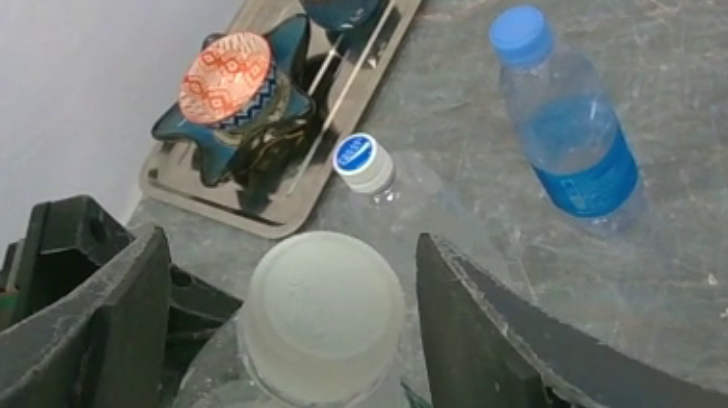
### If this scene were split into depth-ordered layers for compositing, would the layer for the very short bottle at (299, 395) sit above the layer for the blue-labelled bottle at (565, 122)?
yes

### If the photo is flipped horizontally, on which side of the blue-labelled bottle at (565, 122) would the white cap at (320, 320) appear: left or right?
right

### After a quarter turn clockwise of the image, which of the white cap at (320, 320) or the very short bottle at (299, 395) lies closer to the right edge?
the white cap

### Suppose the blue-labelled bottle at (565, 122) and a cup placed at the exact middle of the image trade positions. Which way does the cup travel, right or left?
right

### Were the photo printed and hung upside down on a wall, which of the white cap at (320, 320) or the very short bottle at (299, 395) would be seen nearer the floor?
the white cap

